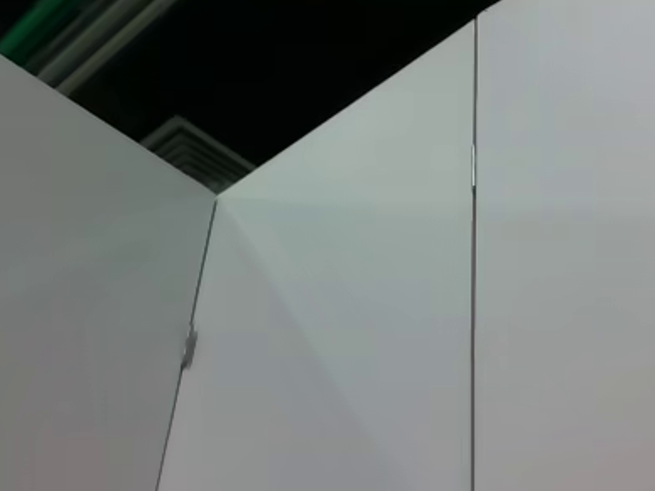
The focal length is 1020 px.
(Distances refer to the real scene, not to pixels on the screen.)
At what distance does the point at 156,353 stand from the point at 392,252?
11.17 inches

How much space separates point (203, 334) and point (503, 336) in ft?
1.30

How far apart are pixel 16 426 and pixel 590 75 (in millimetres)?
535

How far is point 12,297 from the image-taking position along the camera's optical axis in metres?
0.89

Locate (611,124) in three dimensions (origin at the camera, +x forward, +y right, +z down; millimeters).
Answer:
(696, 191, -82)

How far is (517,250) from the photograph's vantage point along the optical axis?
2.332ft

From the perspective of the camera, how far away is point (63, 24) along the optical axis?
99.58 inches

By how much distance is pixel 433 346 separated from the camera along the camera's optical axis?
0.74 m

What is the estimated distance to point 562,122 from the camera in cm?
73.4

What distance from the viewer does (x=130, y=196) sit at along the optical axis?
1.03m

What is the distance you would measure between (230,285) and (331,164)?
0.16 metres

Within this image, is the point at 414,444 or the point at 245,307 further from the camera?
the point at 245,307

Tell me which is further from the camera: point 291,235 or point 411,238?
point 291,235

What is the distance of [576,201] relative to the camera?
27.08 inches

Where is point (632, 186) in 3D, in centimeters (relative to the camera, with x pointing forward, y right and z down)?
(65.5, 19.1, -3.8)

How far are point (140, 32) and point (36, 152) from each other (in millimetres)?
1569

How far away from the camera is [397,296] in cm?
79.6

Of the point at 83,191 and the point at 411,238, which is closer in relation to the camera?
the point at 411,238

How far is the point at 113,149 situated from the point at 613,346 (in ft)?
1.94

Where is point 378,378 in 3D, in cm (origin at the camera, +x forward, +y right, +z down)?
(76.7, 3.8, 9.9)

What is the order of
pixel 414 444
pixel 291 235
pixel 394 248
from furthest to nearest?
pixel 291 235 → pixel 394 248 → pixel 414 444

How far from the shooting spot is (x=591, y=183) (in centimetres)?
68.5

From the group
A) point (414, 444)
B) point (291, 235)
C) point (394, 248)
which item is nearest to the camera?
point (414, 444)
